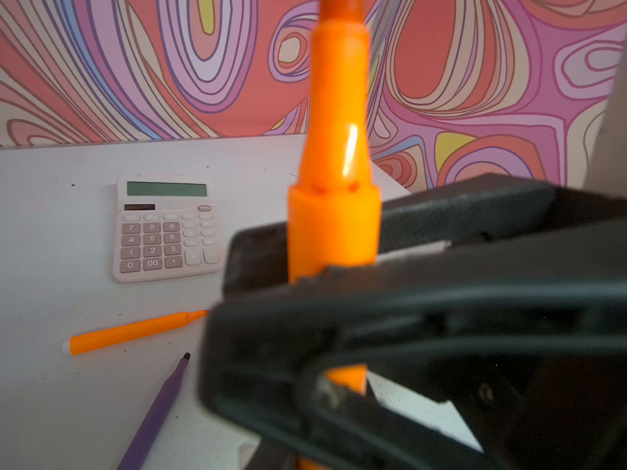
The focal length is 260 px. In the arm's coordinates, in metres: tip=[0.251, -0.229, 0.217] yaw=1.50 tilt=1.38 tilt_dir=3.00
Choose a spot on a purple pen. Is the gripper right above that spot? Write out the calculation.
Purple pen: pixel (158, 410)
Going straight down, the gripper lands at: (322, 382)
Offset right in the picture ≈ -0.081 m
Offset up in the picture ≈ 0.047 m, after correcting for the viewing angle (in raw pixels, the point is below the landing spot)
Picture right, in the arm's axes = (cos(yaw), sin(yaw)) = (cos(1.50), sin(1.50)) = (0.071, 0.997)
Picture up, in the arm's axes = (-sin(yaw), cos(yaw)) = (-0.997, 0.071)
Move = offset right × picture right + offset up × picture up = -0.081 × (0.071, 0.997) + 0.047 × (-0.997, 0.071) = (-0.053, -0.077) m
New position = tip + move = (0.251, -0.229) + (-0.053, -0.077) = (0.198, -0.306) m
Distance to move = √((-0.053)² + (-0.077)²) = 0.093 m
Lined up (within 0.02 m)? 0.093 ≥ 0.02, so no
